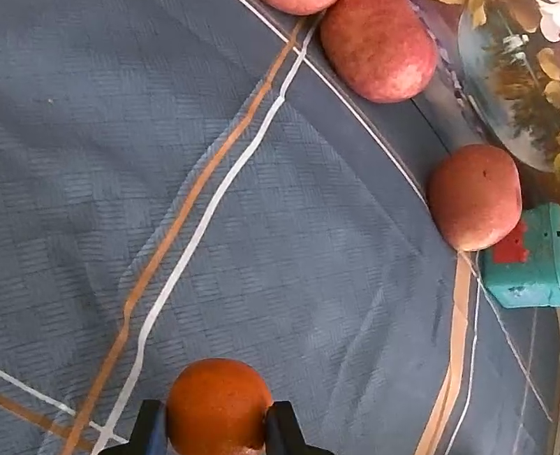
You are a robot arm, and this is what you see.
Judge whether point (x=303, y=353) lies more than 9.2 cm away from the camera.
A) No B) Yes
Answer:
B
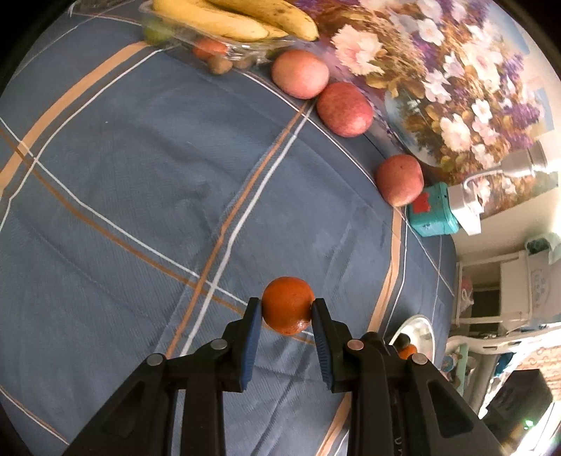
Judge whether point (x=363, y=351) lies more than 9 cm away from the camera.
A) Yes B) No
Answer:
B
